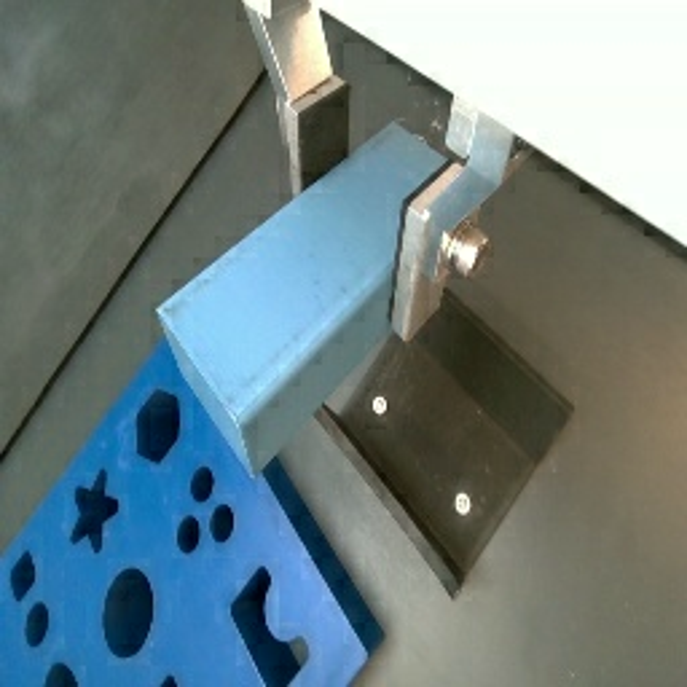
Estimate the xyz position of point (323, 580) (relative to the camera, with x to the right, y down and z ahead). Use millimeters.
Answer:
(-7, 106, 253)

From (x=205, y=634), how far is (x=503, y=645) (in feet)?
0.617

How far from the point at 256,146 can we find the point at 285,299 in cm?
32.9

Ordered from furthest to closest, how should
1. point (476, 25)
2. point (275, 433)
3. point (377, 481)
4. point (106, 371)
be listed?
point (106, 371)
point (377, 481)
point (275, 433)
point (476, 25)

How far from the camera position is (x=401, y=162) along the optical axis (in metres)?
0.156

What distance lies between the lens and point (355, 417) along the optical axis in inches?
12.38

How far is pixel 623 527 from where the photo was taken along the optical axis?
0.832 feet

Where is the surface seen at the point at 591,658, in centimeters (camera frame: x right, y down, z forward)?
(15.0, 13.7, 24.4)

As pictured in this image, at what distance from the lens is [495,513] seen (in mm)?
271

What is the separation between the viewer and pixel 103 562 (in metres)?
0.303

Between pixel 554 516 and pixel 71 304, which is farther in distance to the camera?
pixel 71 304

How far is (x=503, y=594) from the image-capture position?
0.870ft

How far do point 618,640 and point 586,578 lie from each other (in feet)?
0.090

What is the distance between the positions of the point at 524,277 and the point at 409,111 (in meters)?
0.153

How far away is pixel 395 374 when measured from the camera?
313mm

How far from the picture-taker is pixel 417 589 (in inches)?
11.08

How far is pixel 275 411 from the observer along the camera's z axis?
0.118 metres

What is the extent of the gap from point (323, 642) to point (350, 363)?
0.165 metres

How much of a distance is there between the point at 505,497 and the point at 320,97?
222 mm

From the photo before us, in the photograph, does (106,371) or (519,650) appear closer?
(519,650)

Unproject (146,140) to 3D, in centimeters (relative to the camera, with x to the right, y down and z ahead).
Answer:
(-18.4, -15.0, 40.6)

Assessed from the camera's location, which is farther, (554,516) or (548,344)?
(548,344)

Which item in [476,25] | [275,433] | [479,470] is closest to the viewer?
[476,25]
